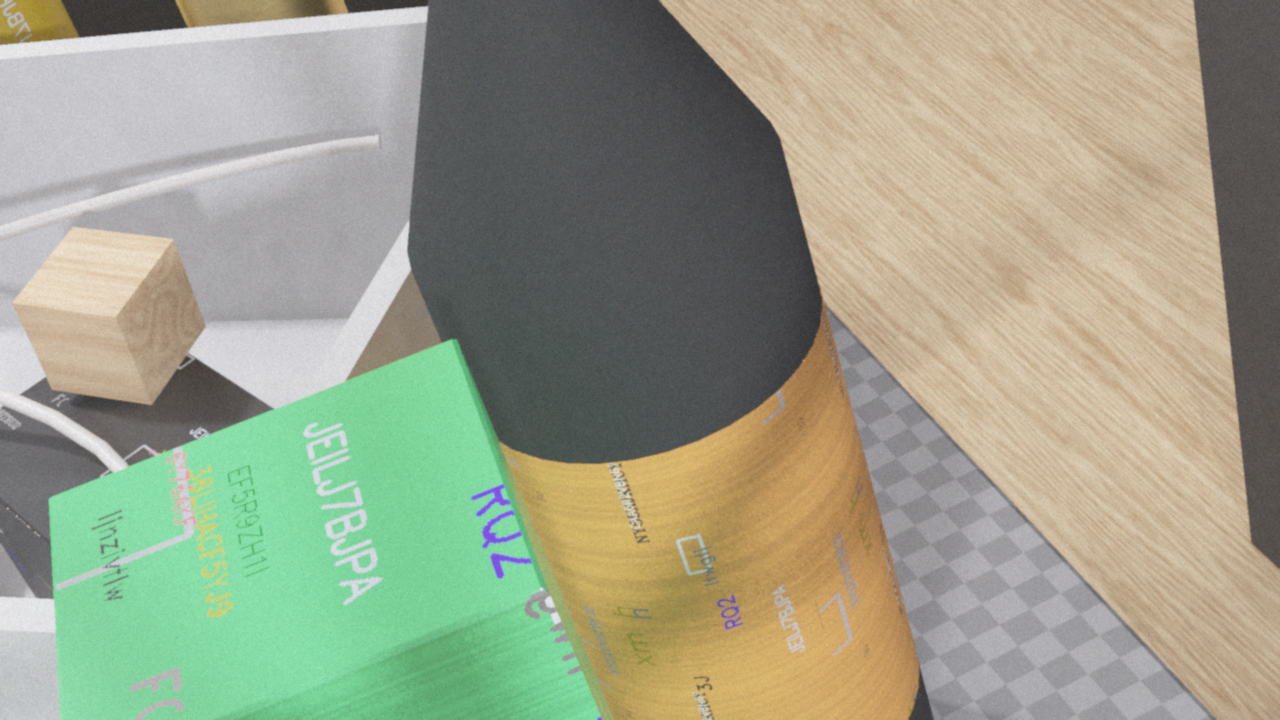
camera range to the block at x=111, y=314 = 0.545 meters
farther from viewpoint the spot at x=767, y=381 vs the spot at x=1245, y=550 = The spot at x=1245, y=550
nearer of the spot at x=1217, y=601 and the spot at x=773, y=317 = The spot at x=773, y=317
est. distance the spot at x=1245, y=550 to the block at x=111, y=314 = 0.961 meters
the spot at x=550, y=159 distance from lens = 0.348 meters
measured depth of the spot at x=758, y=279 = 0.368 meters
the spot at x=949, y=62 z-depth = 1.886 meters
